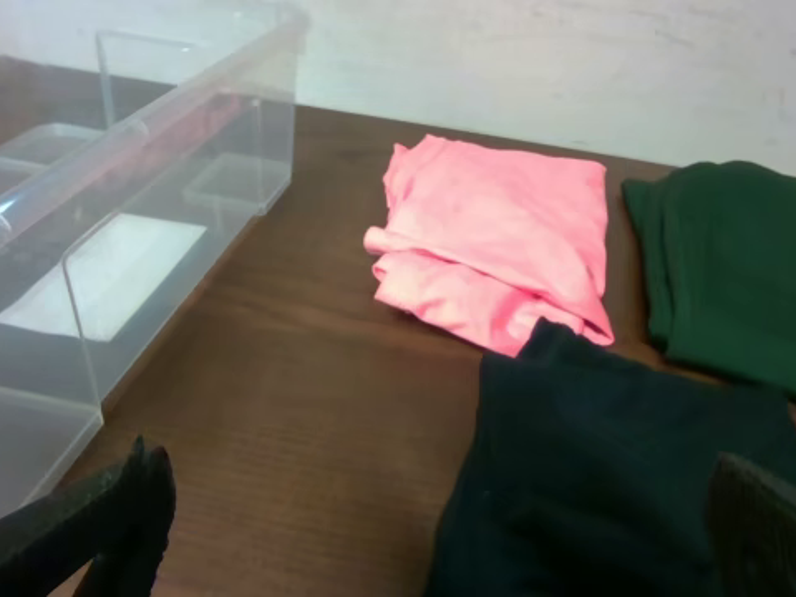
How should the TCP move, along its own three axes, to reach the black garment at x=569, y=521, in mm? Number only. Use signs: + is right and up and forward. 54, -105, 91
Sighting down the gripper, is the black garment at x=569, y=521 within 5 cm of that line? no
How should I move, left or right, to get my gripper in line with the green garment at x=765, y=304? right
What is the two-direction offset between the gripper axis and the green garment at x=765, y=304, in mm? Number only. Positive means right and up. 207, -75
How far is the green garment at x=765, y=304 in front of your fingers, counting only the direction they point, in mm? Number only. 237
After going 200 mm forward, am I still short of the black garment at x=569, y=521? no
